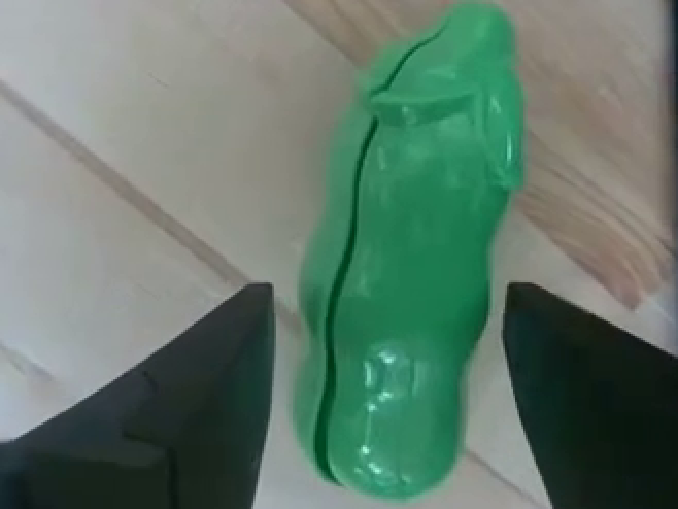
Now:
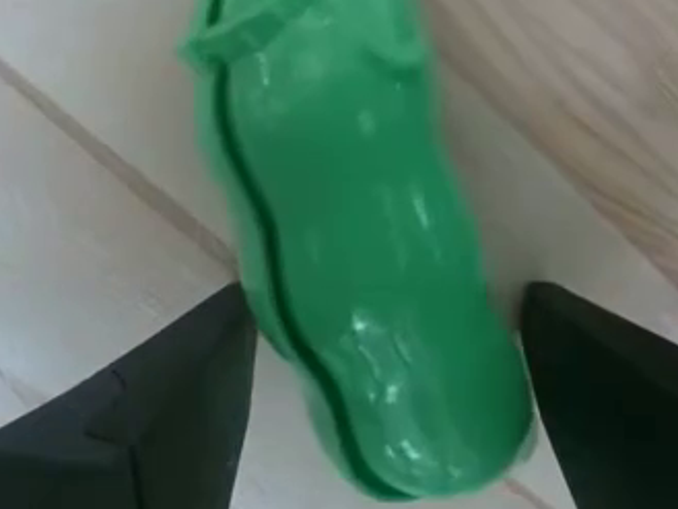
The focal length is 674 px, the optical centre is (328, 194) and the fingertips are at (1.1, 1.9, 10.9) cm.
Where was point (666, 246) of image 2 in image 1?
[559, 222]
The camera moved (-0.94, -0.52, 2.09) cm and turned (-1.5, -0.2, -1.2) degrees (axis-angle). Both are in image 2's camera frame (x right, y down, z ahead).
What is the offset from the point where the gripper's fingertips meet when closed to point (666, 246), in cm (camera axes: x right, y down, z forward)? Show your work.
In image 1: (559, 222)
Lens distortion: small
With the camera's turn undone = (559, 222) rotated by (1.5, 0.2, 1.2) degrees = (561, 209)
Disparity in x = 561 - 666 = -105 px
Pixels from centre = 561 - 328 = 233 px
Depth = (focal length * move right - pixels from centre * move ahead) / disparity = (674 * (-0.94) - 233 * 2.09) / (-105) = (-633.56 - 486.97) / (-105) = -1120.53 / (-105) = 10.7 cm
Right of the camera = (x - centre x) * depth / focal length = (666 - 328) * 10.7 / 674 = 5.4 cm
Down from the camera = (y - centre y) * depth / focal length = (246 - 194) * 10.7 / 674 = 0.8 cm
From the fingertips = (right, down, depth) - fingertips = (5.4, 0.8, 10.7) - (1.1, 1.9, 10.9) = (4.3, -1.1, -0.2) cm
If I closed now, would that point be between the fingertips? maybe
